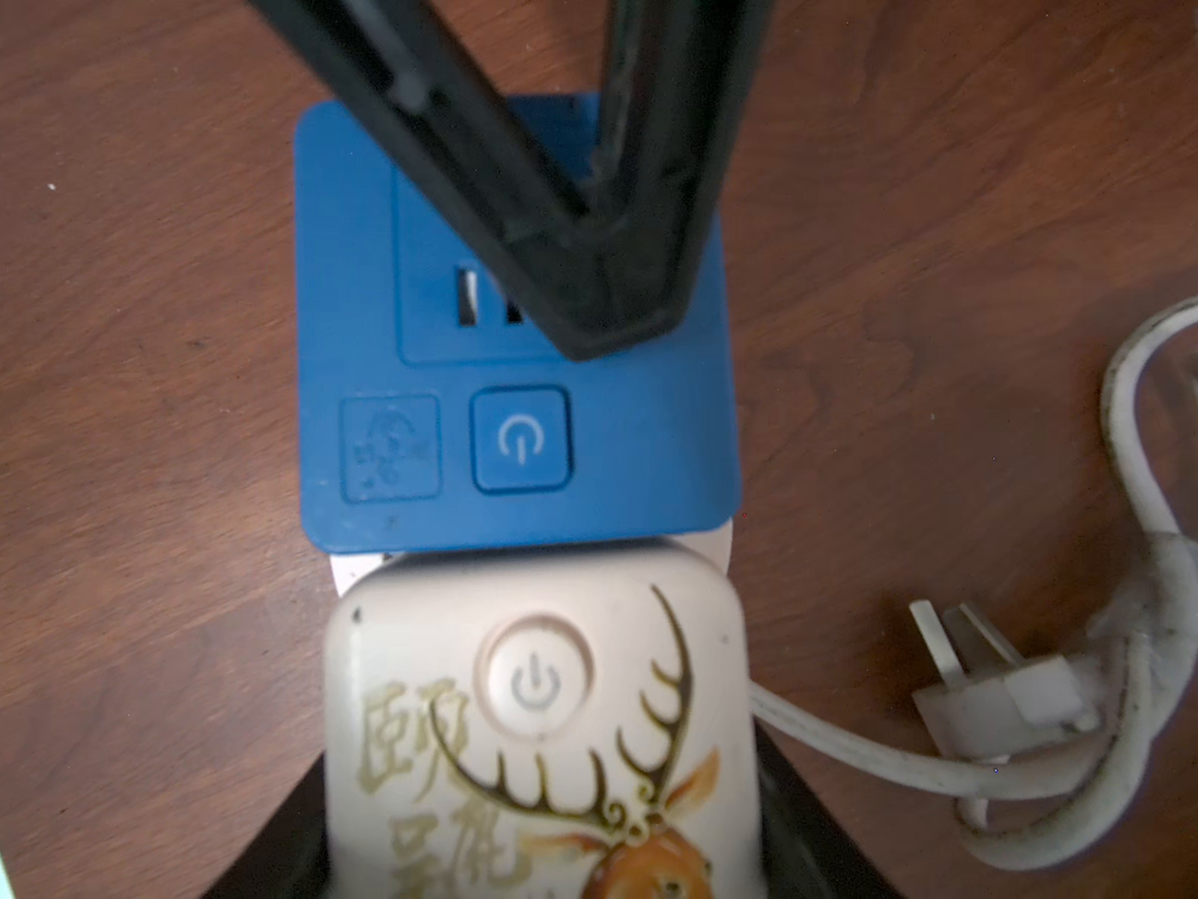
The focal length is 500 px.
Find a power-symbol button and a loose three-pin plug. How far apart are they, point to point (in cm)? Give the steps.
Power-symbol button: pixel (520, 440), depth ≈ 6.8 cm
Loose three-pin plug: pixel (987, 685), depth ≈ 13.1 cm
Offset across the image ≈ 13.1 cm
Depth offset = 13.1 - 6.8 = 6.3 cm
Total distance = √(offset across the image² + depth offset²) = √(13.1² + 6.3²) = 14.5 cm
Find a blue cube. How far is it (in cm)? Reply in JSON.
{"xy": [636, 452], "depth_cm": 6.9}
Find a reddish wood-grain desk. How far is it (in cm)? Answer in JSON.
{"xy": [94, 389], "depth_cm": 14.4}
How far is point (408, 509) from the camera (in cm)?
6.8
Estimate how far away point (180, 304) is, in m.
0.15
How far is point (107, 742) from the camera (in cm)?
14.1
